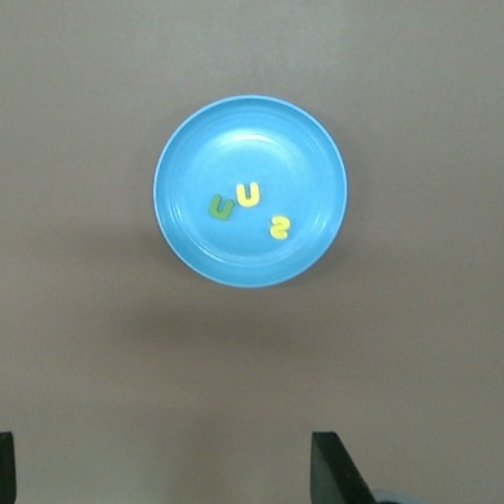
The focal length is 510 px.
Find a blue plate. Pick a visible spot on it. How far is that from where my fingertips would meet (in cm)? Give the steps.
Where the fingertips would meet: pixel (164, 442), depth: about 16.4 cm
Blue plate: pixel (251, 185), depth: about 53.1 cm
Ahead = object depth - fingertip depth = 53.1 - 16.4 = 36.7 cm
Right of the fingertips: about 6.8 cm
Down from the fingertips: about -13.3 cm
Straight-line distance = sqrt(ahead^2 + right^2 + down^2) = sqrt(36.7^2 + 6.8^2 + (-13.3)^2) = 39.6 cm
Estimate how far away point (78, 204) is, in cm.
55.5
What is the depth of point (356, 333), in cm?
56.8
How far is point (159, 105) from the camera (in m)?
0.52
